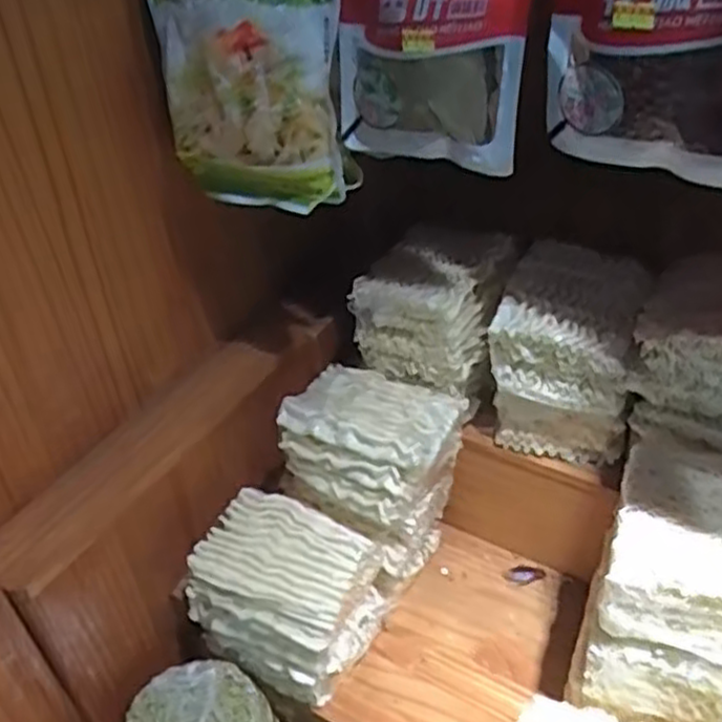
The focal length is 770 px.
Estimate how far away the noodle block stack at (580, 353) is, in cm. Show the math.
Edge pixels: (580, 245), (544, 456)
Real size ~ 18.1 cm
Apparent size = sqrt((580 - 544)**2 + (456 - 245)**2) = 214 px
Depth = focal length * real size / apparent size = 770 * 18.1 / 214 = 65.1 cm
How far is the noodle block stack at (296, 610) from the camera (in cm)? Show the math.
Edge pixels: (191, 551), (350, 630)
Real size ~ 14.8 cm
Apparent size = sqrt((350 - 191)**2 + (630 - 551)**2) = 178 px
Depth = focal length * real size / apparent size = 770 * 14.8 / 178 = 64.0 cm
